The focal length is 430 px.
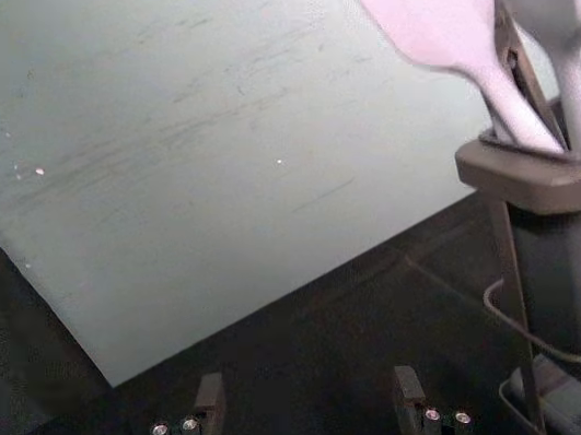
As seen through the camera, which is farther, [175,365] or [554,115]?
[175,365]

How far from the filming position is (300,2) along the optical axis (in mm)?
639

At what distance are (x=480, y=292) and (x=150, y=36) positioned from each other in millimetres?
523

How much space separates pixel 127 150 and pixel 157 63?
13.0cm

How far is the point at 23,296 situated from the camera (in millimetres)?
595

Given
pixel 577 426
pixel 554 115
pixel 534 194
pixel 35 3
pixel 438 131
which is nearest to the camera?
pixel 534 194

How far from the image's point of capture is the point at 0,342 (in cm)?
57.3

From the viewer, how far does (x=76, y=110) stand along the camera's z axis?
58.6 cm

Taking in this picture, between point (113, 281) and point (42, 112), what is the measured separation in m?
0.268

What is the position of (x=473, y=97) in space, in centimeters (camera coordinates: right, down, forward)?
(33.6, -22.0, 78.8)

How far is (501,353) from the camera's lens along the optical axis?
29.4cm

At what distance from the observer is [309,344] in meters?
0.369

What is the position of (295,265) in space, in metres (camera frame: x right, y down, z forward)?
(0.010, 0.085, 0.774)

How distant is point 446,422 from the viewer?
5.75 inches

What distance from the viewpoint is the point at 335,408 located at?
306 millimetres

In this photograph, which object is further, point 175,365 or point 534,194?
point 175,365

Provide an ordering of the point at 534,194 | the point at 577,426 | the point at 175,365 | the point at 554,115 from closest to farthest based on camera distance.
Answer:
1. the point at 534,194
2. the point at 554,115
3. the point at 577,426
4. the point at 175,365

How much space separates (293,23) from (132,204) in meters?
0.365

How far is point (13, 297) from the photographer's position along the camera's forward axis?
1.915ft

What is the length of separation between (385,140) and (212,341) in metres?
0.487

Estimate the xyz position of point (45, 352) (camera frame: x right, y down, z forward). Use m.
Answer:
(-0.352, 0.194, 0.615)

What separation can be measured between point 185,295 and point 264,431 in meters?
0.442
